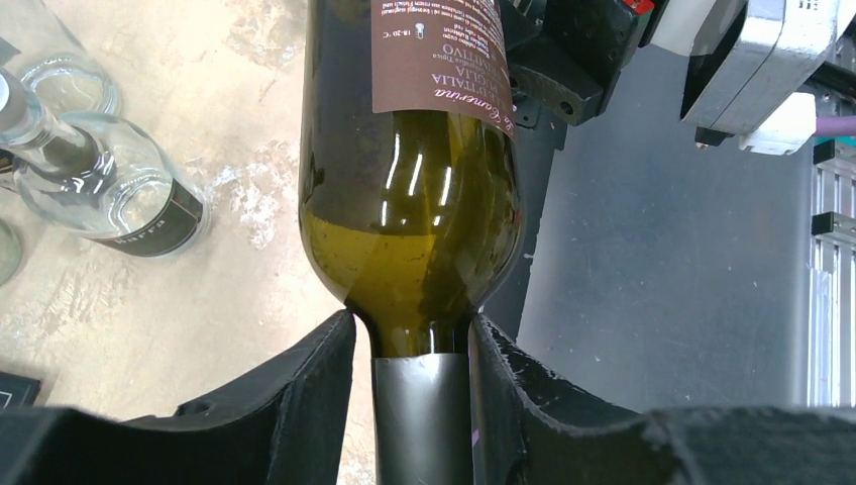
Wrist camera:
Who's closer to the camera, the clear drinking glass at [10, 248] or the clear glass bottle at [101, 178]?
clear glass bottle
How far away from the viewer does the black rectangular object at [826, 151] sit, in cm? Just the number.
63.4
